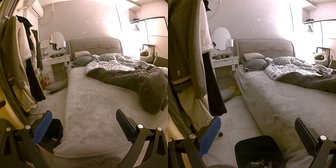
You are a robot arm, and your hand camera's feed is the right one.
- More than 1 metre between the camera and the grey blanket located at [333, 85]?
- no
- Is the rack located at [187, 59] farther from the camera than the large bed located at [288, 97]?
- no
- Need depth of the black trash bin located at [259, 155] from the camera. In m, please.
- Seen from the camera, the black trash bin located at [259, 155] lies at a depth of 0.478 metres.
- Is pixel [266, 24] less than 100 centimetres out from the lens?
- no
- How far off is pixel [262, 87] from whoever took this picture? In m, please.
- The camera sees pixel [262, 87] at a depth of 0.778 metres.
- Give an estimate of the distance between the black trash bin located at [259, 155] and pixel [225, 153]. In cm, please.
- The segment joining the black trash bin located at [259, 155] and pixel [225, 153] has a length of 31.5 centimetres.
